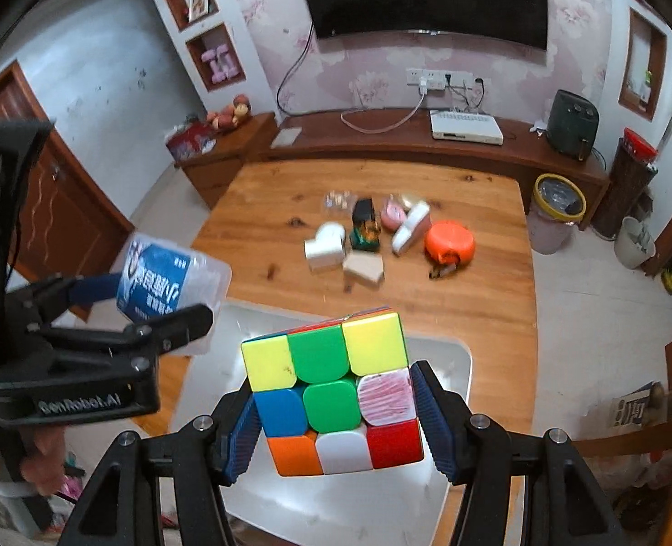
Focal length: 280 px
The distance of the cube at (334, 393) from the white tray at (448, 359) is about 25.1 centimeters.
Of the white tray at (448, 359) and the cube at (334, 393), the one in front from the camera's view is the cube.
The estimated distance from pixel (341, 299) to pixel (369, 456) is 32.7 centimeters.
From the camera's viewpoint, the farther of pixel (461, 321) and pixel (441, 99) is pixel (441, 99).
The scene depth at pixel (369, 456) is 7.9 centimeters.
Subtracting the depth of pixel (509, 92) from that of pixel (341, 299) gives -58.0 centimeters.
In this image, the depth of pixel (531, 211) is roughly 99.3 centimeters.
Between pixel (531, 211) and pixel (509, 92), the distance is 63.3 centimeters.
